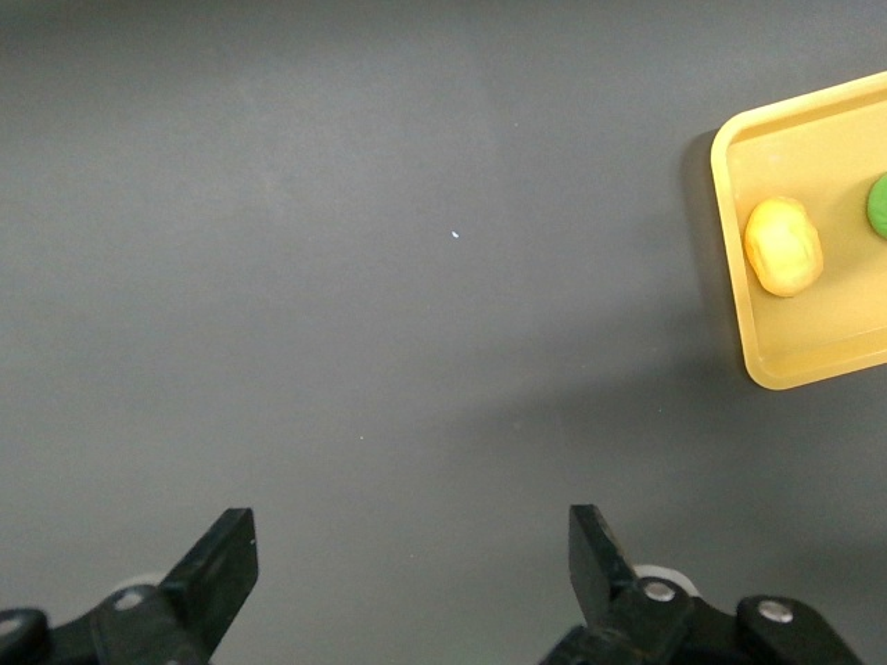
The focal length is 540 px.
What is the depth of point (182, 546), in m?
0.57
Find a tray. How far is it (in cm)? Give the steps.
Pixel: (811, 148)
Edge pixels: (798, 97), (798, 384)
Size in the image = 384 - 97 = 287 px
Actual size: about 26.5 cm
Distance from the camera = focal length * actual size / size in the image = 540 * 26.5 / 287 = 49.9 cm
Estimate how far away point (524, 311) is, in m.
0.53
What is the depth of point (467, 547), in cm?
57.7
